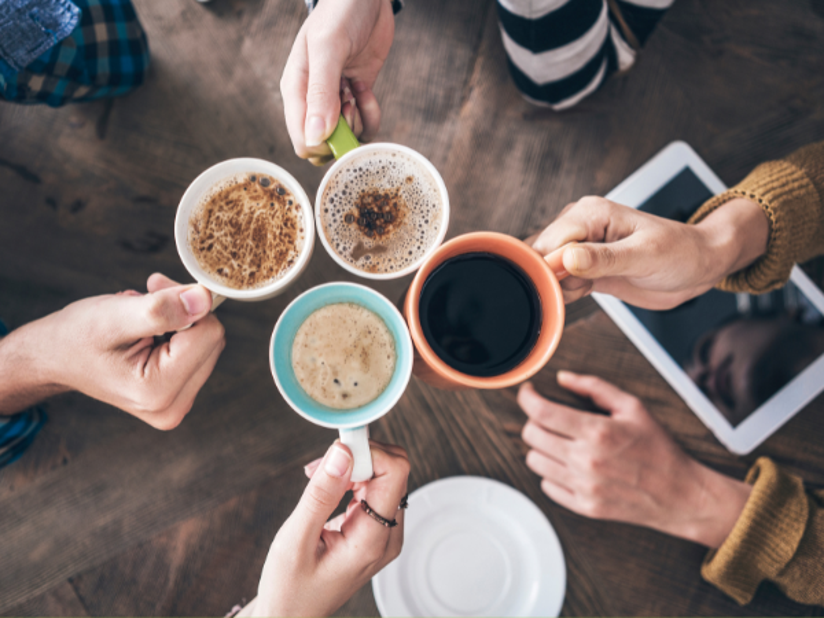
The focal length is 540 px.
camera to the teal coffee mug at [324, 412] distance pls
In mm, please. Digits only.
324

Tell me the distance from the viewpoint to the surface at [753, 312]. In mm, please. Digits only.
451

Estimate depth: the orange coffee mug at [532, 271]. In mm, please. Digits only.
323

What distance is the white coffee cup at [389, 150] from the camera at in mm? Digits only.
334

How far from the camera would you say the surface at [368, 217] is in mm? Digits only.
350

